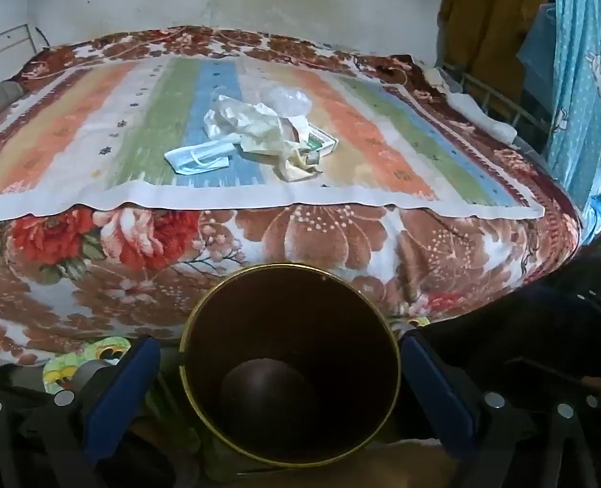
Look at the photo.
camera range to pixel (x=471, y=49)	105.3 cm.
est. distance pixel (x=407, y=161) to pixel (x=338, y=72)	74.9 cm.
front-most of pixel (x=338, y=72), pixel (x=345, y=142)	Pixel (x=345, y=142).
